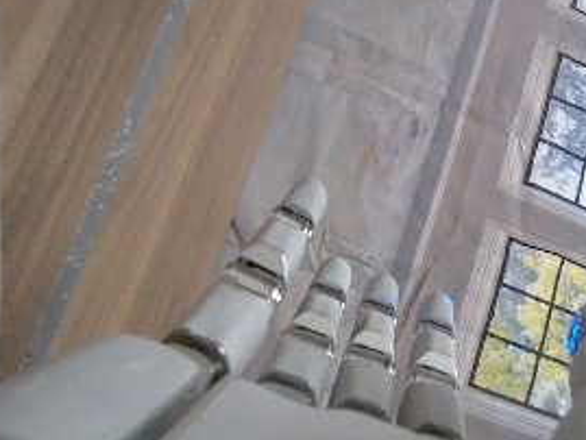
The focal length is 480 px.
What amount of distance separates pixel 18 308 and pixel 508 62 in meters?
0.543

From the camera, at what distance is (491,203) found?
1.716ft

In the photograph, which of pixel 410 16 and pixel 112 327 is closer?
pixel 112 327

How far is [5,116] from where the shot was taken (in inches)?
7.84

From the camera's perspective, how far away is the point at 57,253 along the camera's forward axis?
0.250 metres

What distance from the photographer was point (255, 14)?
0.427 meters

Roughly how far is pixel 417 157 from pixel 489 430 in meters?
0.290

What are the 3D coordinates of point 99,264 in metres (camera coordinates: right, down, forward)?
(-0.098, 0.025, 0.289)

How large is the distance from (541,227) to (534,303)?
83mm

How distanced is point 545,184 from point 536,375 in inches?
8.15

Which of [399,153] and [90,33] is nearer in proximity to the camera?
[90,33]

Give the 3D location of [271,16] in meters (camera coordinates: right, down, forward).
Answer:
(-0.012, -0.163, 0.473)

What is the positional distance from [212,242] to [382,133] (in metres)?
0.218

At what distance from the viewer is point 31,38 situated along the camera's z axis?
201 mm

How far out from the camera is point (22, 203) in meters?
0.219

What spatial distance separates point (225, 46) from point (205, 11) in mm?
47

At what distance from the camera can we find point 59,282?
0.257m

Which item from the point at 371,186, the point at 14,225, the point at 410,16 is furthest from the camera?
the point at 410,16

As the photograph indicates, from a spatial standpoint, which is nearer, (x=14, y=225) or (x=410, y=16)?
(x=14, y=225)

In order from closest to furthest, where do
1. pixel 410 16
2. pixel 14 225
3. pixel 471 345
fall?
1. pixel 14 225
2. pixel 471 345
3. pixel 410 16

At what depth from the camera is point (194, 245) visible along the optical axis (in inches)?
17.41

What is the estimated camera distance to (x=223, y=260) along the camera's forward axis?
0.531m

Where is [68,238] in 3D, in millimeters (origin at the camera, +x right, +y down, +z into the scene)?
(-98, 10, 255)
